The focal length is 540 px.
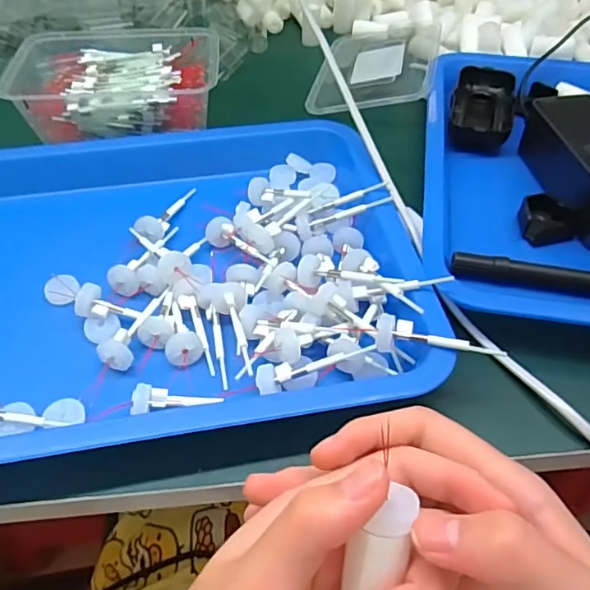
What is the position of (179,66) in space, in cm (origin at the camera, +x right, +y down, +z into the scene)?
(-10.2, -20.2, 47.5)

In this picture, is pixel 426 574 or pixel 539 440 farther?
pixel 539 440

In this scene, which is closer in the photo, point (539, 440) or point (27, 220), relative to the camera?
point (539, 440)

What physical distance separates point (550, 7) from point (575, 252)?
36.8cm

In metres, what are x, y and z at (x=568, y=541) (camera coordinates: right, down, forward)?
(0.086, 0.077, 0.172)

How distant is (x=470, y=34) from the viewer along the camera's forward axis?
0.563 m

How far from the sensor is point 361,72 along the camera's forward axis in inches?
21.13

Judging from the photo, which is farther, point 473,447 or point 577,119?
point 577,119

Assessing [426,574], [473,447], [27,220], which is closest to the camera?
[426,574]

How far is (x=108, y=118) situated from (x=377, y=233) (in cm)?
24.2

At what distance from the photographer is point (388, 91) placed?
488mm

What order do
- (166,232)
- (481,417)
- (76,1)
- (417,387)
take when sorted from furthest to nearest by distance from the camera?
(76,1) > (166,232) > (481,417) > (417,387)

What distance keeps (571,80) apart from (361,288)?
337mm

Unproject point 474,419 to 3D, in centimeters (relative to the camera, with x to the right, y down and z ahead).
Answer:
(10.6, 7.4, 32.1)

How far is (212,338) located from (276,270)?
5.7cm

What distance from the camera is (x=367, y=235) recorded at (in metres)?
0.375

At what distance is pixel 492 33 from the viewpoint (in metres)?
0.554

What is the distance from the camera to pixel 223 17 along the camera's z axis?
0.636 m

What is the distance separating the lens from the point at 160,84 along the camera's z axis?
45.0 cm

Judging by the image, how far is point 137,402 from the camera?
0.926 ft

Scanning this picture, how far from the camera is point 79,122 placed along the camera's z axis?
1.441 feet

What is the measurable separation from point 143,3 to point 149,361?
0.486 m

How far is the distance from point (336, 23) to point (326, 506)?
603mm
